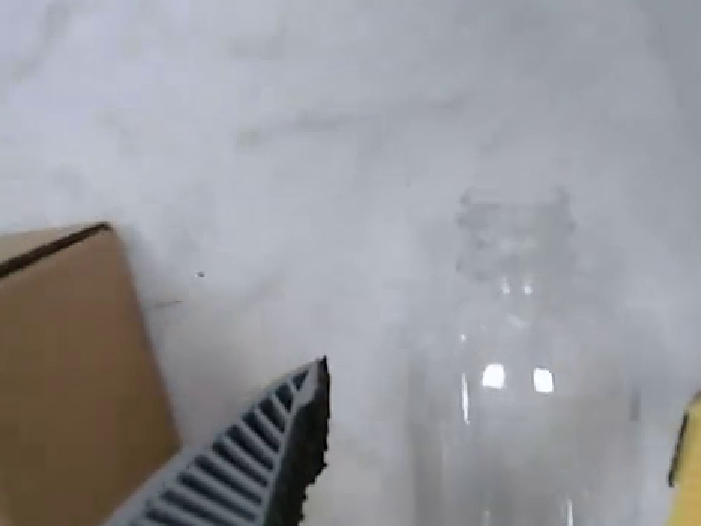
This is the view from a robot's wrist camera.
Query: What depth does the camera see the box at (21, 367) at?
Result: 10.8 centimetres
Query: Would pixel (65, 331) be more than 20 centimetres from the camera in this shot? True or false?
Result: False
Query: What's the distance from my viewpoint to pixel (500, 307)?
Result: 14.2 centimetres
